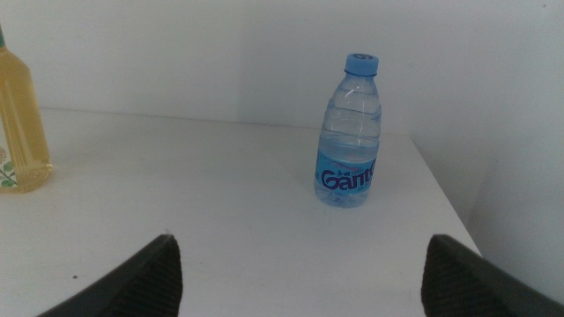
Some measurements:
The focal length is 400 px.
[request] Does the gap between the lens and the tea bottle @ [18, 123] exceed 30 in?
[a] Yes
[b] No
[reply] [b]
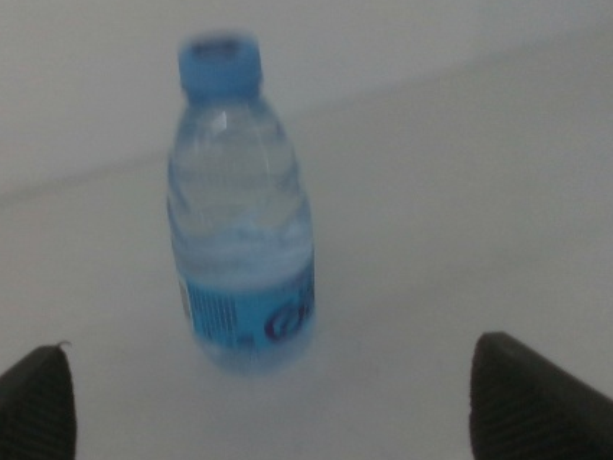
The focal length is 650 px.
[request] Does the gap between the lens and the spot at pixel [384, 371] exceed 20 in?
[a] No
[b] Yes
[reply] [a]
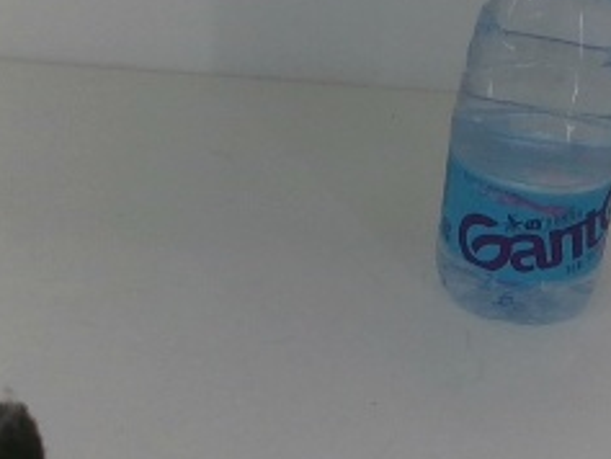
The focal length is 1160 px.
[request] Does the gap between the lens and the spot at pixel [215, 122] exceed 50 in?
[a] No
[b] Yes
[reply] [a]
